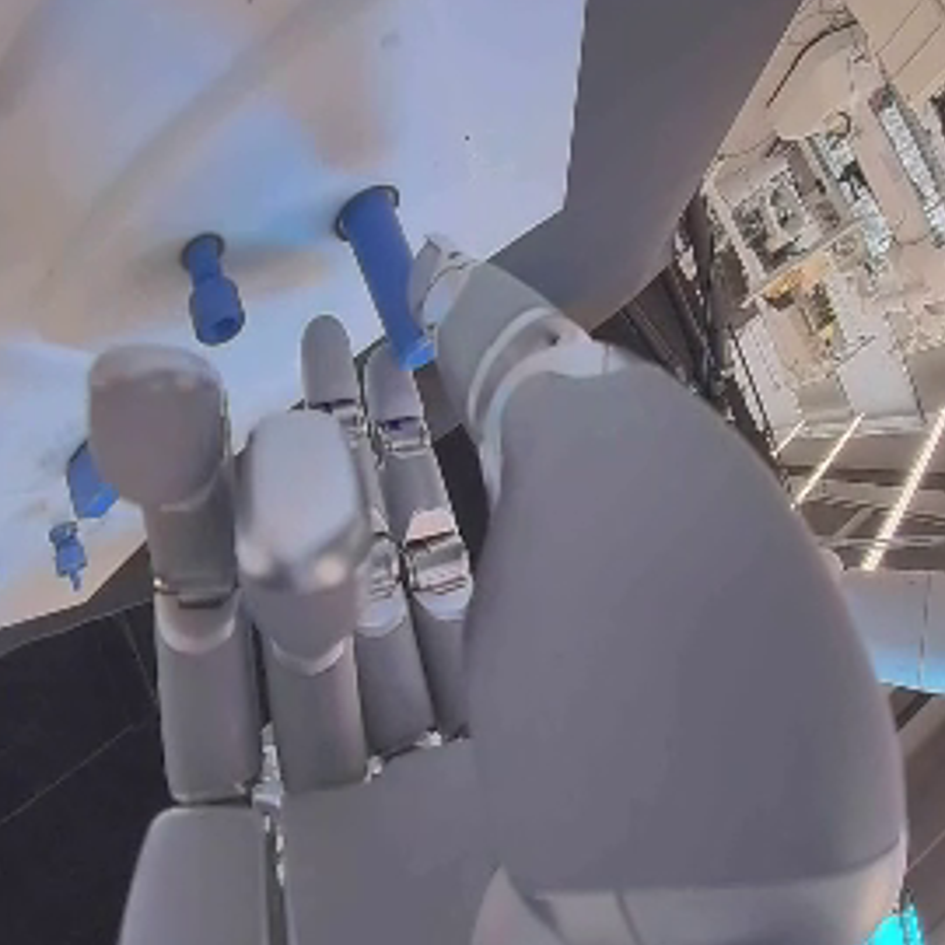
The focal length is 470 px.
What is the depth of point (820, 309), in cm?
297.4
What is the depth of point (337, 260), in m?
0.153
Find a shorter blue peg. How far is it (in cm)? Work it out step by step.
Location: (211, 278)
Opposite edges: (194, 240), (225, 341)
Size in pixels = sqrt((225 - 194)**2 + (341 - 240)**2) = 106 px
True size ~ 2.3 cm
Depth = focal length * true size / size in pixels = 470 * 2.3 / 106 = 10.2 cm
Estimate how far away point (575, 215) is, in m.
0.267
